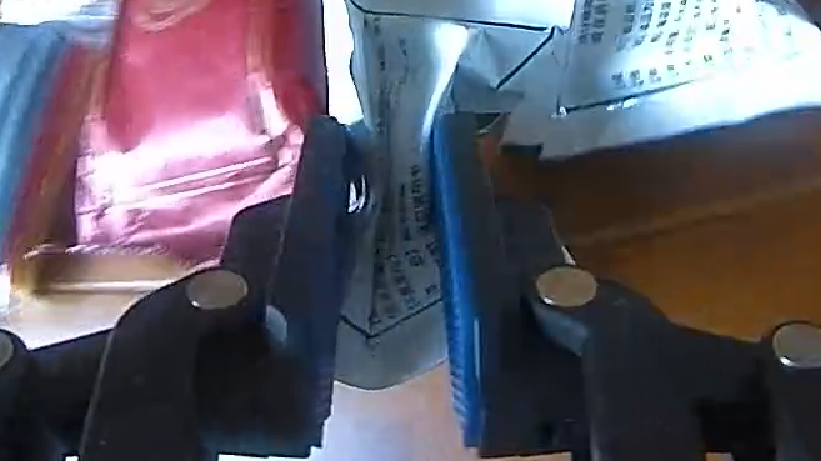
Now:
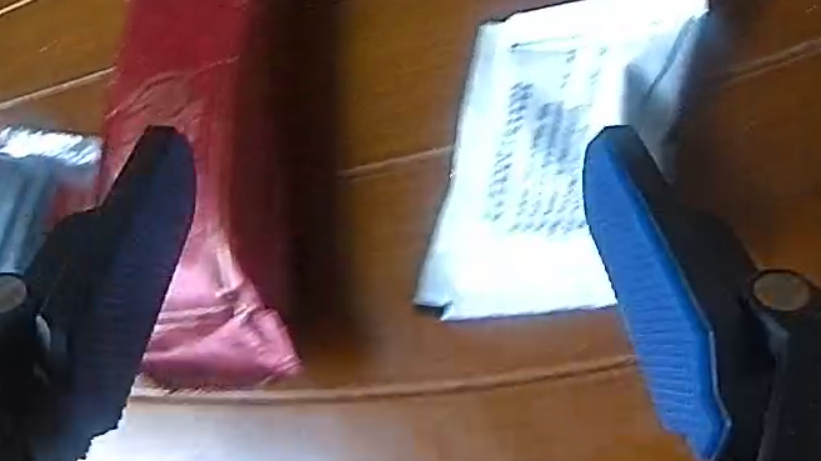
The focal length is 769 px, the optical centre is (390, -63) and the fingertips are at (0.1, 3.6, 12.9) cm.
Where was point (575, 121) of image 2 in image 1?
out of view
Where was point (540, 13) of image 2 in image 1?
out of view
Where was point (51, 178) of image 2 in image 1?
[60, 42]
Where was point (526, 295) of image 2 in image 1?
[644, 120]
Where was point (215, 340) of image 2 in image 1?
[253, 198]
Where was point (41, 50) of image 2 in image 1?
out of view
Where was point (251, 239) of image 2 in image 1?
[298, 78]
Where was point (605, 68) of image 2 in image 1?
out of view
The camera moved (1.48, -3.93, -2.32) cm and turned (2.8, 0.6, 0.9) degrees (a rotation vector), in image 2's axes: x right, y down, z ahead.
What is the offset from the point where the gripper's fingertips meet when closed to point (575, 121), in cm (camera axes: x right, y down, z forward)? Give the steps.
In image 1: out of view, so can't triangulate
Depth ~ 17.7 cm
Right of the camera ~ 4.5 cm
Down from the camera ~ 4.4 cm
Offset = (right, down, depth) - fingertips = (4.5, 4.4, 17.7) - (0.1, 3.6, 12.9) = (4.4, 0.8, 4.8) cm
Would the fingertips close on that exact spot? no
